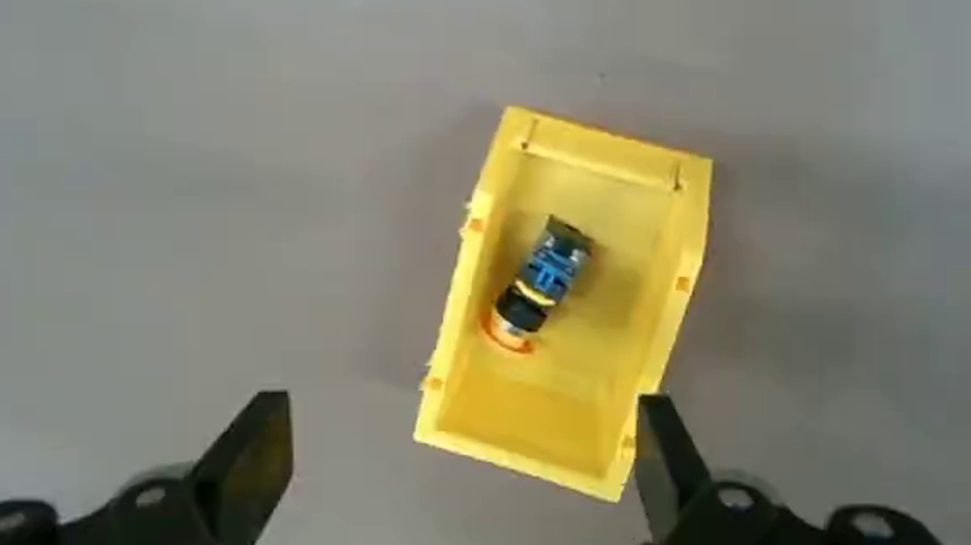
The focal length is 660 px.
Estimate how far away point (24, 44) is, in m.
0.406
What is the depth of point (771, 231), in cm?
37.6
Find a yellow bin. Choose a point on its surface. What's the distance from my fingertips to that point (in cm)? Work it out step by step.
Where the fingertips would meet: pixel (467, 409), depth ≈ 15.6 cm
Yellow bin: pixel (550, 411), depth ≈ 38.8 cm
Ahead = object depth − fingertip depth = 38.8 − 15.6 = 23.2 cm
Right of the fingertips ≈ 3.7 cm
Down from the fingertips ≈ 7.6 cm
Distance = √(ahead² + right² + down²) = √(23.2² + 3.7² + 7.6²) = 24.7 cm
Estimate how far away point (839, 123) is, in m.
0.360
